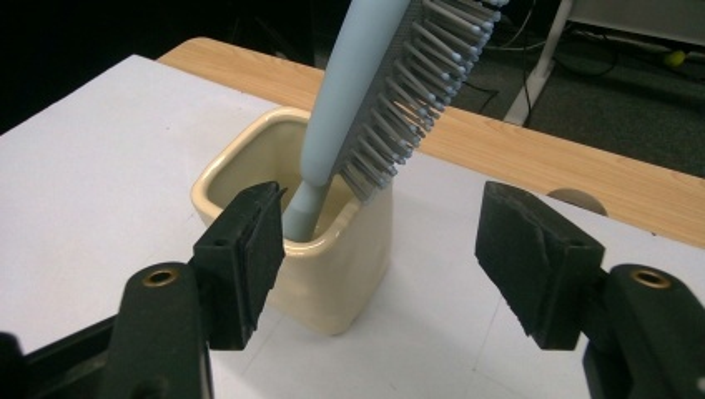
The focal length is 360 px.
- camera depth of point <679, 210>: 290 mm
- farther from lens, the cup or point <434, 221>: point <434, 221>
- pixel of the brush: <366, 108>
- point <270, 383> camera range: 215 mm
